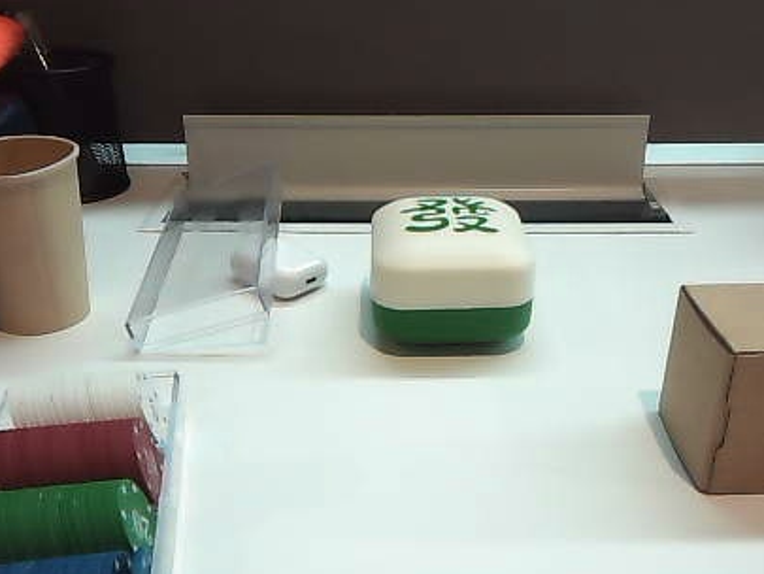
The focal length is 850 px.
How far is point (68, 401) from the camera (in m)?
0.354
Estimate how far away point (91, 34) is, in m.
0.687
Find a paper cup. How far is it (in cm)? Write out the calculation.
Pixel: (10, 187)
Edge pixels: (1, 139), (17, 332)
Span in pixels = sqrt((17 - 1)**2 + (332 - 139)**2) = 194 px
Real span ~ 10.7 cm
Distance = focal length * real span / span in pixels = 850 * 10.7 / 194 = 46.9 cm
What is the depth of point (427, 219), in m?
0.461
